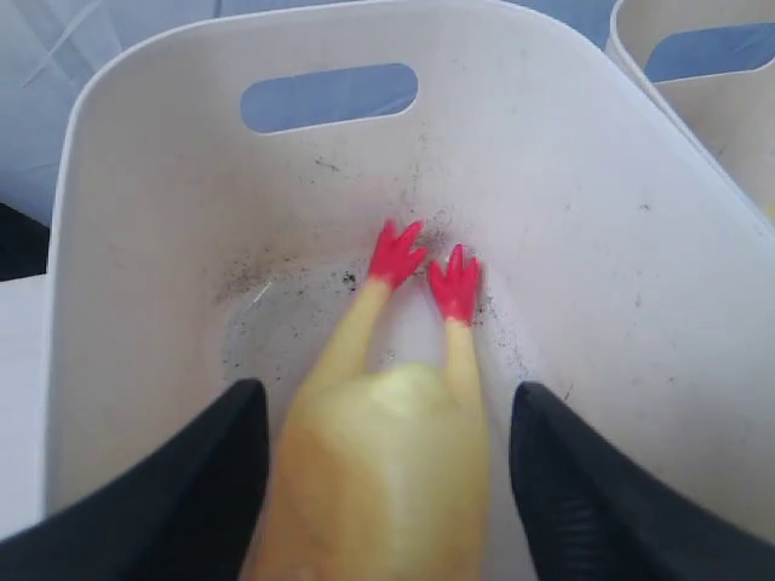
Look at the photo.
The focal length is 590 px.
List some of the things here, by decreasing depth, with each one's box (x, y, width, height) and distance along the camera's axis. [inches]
1. white plastic bin: [607, 0, 168, 219]; 12.7 in
2. white plastic bin: [47, 0, 728, 579]; 10.1 in
3. yellow rubber chicken: [251, 220, 238, 361]; 7.5 in

